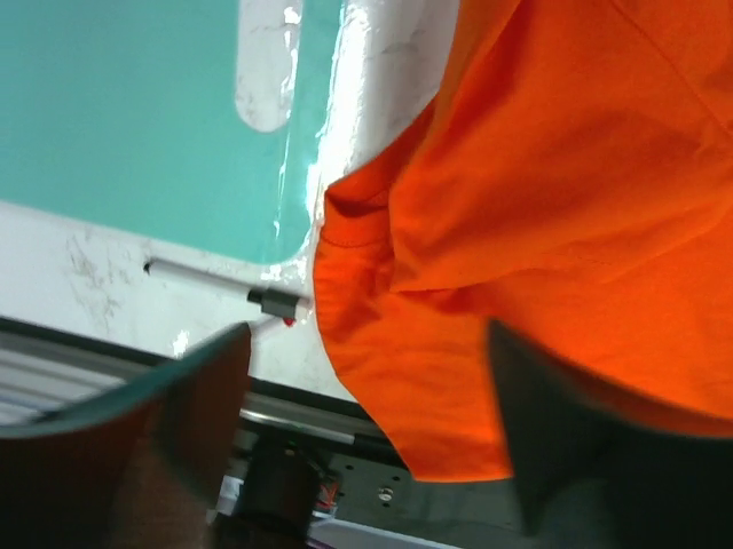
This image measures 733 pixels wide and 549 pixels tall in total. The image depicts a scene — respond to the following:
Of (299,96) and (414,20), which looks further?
(299,96)

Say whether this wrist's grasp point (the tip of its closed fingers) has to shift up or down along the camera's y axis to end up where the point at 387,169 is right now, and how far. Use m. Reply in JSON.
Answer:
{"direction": "up", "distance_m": 0.076}

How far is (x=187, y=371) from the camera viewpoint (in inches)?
3.88

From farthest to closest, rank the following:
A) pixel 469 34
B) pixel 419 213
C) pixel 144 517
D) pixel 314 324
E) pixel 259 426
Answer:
pixel 259 426 → pixel 314 324 → pixel 419 213 → pixel 469 34 → pixel 144 517

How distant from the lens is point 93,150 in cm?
26.1

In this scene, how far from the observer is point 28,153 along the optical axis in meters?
0.267

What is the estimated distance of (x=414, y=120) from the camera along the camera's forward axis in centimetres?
23.0

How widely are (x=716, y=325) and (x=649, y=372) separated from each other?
0.049 metres

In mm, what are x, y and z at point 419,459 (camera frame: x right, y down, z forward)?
(37, 144, 351)

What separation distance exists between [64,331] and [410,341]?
0.267 m

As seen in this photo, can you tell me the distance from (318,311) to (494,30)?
186 mm

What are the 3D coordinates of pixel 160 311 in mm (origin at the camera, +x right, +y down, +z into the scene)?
(-152, 25, 319)

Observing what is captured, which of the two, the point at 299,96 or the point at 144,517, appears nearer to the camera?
the point at 144,517

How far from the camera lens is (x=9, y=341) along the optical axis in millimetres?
356

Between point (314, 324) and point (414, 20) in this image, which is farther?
point (314, 324)

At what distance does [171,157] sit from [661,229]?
0.889 ft

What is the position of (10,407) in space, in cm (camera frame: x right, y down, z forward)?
(-32.6, 11.9, 40.0)

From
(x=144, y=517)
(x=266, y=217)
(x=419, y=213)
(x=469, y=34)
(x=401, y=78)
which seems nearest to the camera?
(x=144, y=517)

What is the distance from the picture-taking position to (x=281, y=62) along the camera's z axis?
224 mm

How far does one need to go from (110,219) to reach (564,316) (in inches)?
11.53

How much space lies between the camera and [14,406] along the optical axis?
1.311ft

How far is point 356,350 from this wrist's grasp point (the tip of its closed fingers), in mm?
159

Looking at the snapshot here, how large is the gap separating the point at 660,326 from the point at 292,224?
0.768 feet

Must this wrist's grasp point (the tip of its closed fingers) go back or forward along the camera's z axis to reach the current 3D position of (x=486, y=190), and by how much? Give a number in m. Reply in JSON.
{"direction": "forward", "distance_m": 0.082}

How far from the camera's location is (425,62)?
217mm

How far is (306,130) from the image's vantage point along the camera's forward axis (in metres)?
0.241

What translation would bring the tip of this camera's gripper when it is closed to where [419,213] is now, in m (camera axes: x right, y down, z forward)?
(0.027, -0.053, 0.093)
